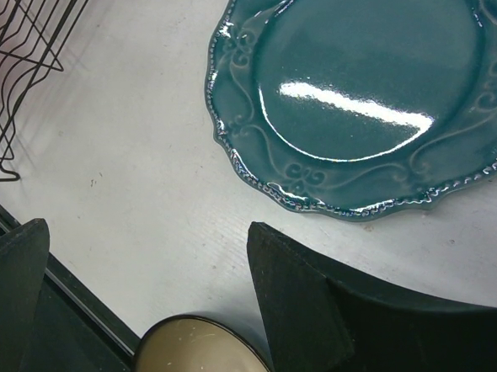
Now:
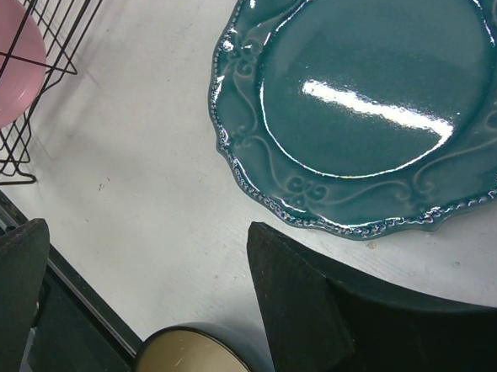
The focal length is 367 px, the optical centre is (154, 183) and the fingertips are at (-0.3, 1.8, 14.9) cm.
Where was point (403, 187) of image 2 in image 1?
[399, 169]
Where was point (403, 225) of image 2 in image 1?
[401, 205]
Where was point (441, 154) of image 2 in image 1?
[436, 135]
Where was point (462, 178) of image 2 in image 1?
[456, 158]
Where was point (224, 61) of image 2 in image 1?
[220, 51]
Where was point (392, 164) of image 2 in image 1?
[389, 147]
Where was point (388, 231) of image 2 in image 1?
[387, 211]
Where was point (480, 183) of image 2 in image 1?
[475, 161]
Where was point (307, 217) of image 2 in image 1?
[307, 202]
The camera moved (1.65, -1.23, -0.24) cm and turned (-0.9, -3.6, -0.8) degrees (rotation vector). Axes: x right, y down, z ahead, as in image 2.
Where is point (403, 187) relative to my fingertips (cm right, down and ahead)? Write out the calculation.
Same point in image 1: (399, 169)
Lens distortion: small
Without the rotation = (399, 169) rotated by (0.9, 3.6, 0.8) degrees = (434, 166)
Parallax in x = 434 − 403 = 31 px
Pixels from centre = 434 − 154 = 280 px
Depth = (focal length × move right − pixels from centre × move ahead) / parallax = (367 × 1.65 − 280 × (-0.24)) / 31 = (605.55 − (-67.2)) / 31 = 672.75 / 31 = 21.7 cm
Right of the camera ≈ 14.9 cm
Down from the camera ≈ 0.3 cm
From the fingertips = (right, down, depth) − fingertips = (14.9, 0.3, 21.7) − (-0.3, 1.8, 14.9) = (15.2, -1.5, 6.8) cm
If I closed now, would that point be between the fingertips? no
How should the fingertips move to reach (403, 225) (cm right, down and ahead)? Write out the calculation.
Same point in image 1: (401, 205)
Lens distortion: small
Without the rotation = (401, 205) rotated by (0.9, 3.6, 0.8) degrees = (435, 204)
Parallax in x = 435 − 403 = 32 px
Pixels from centre = 435 − 154 = 281 px
Depth = (focal length × move right − pixels from centre × move ahead) / parallax = (367 × 1.65 − 281 × (-0.24)) / 32 = (605.55 − (-67.44)) / 32 = 672.99 / 32 = 21.0 cm
Right of the camera ≈ 14.4 cm
Down from the camera ≈ 2.4 cm
From the fingertips = (right, down, depth) − fingertips = (14.4, 2.4, 21.0) − (-0.3, 1.8, 14.9) = (14.7, 0.6, 6.1) cm
If I closed now, would that point be between the fingertips? no
